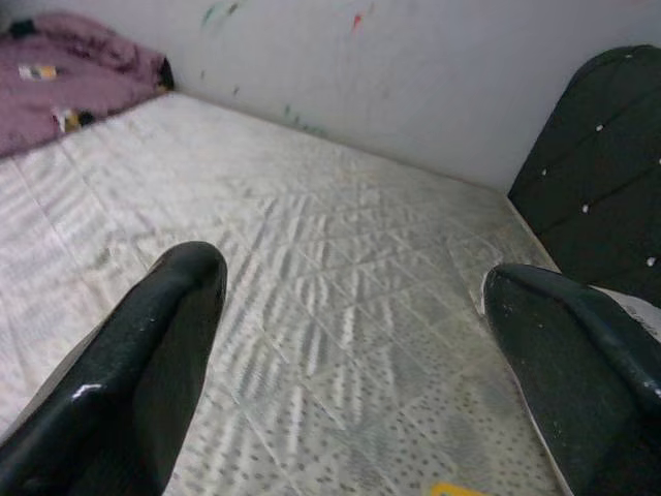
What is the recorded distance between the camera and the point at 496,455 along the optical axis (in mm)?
582

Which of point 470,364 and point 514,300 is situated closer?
point 514,300

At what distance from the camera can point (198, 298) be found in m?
0.082

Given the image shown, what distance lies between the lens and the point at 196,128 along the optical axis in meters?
1.242

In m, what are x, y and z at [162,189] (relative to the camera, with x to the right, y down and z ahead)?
(-0.366, -0.123, 0.902)

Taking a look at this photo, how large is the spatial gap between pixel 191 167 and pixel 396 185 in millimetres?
619

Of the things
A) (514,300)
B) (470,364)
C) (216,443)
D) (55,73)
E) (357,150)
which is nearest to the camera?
(514,300)

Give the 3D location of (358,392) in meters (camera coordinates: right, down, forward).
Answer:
(0.038, 0.209, 0.599)

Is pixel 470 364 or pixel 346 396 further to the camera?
pixel 470 364

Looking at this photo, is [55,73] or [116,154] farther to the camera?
[55,73]

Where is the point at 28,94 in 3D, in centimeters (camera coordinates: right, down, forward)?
(-75.9, -38.0, 104.3)

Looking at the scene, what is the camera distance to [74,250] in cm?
67.5

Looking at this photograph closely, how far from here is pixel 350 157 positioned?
1.407 m

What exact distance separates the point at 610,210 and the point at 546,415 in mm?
1137

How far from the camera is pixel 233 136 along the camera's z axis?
1.272 m

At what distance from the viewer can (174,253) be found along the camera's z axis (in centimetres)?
9.2

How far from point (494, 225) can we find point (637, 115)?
0.443m

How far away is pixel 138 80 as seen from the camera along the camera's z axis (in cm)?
132.2

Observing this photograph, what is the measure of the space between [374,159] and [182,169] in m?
0.699

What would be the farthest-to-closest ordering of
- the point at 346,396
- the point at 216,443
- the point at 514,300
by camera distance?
the point at 346,396
the point at 216,443
the point at 514,300

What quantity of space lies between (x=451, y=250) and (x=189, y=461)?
79.0 cm

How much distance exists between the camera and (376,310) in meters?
0.768

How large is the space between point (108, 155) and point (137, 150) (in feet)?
0.259
